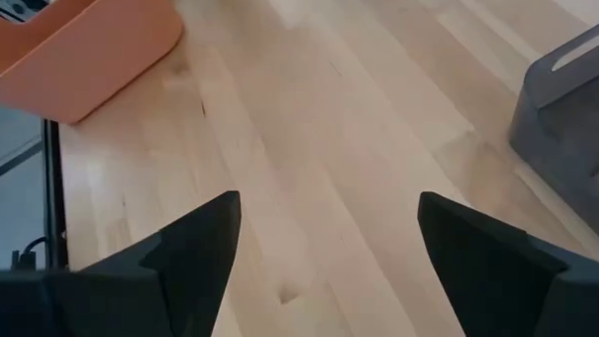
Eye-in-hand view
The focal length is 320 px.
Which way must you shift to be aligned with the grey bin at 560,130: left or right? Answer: right
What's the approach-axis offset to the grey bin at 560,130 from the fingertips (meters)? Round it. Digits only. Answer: 0.11
